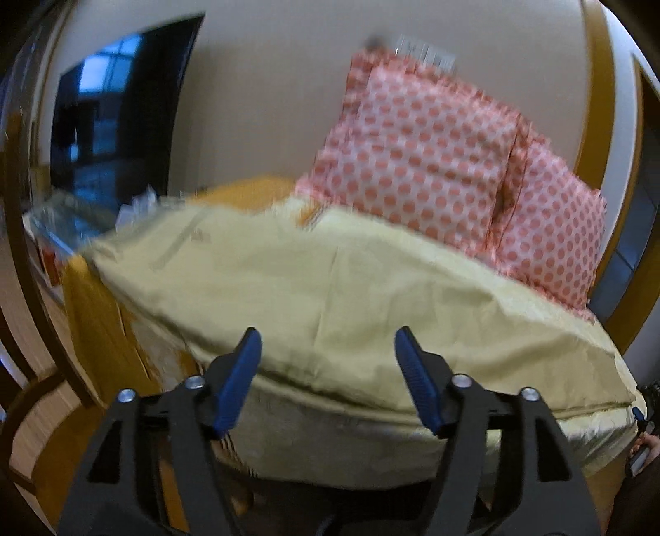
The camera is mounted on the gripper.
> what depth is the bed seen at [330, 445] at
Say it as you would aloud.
Eighteen centimetres.
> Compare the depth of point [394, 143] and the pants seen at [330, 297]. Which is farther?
Point [394, 143].
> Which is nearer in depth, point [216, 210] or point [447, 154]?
Point [216, 210].
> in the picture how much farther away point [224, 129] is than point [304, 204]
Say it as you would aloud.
Eighteen centimetres.
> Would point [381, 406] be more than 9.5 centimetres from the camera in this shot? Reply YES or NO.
YES.
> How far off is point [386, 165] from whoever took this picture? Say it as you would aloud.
Fifty-three centimetres.
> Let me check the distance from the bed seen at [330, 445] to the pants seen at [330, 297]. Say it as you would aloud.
Fourteen centimetres.
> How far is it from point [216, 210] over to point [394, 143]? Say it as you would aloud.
Forty-two centimetres.
